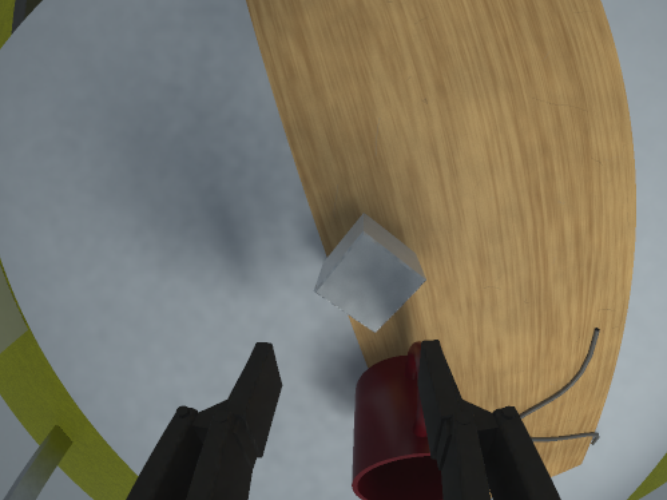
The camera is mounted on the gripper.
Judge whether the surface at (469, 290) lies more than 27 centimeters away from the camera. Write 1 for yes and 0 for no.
0

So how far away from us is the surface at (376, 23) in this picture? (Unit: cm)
13.2

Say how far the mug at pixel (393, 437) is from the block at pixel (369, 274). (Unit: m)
0.086

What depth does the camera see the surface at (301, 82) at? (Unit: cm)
14.7

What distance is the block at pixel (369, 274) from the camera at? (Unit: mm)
139

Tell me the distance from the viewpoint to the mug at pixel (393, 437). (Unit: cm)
13.8

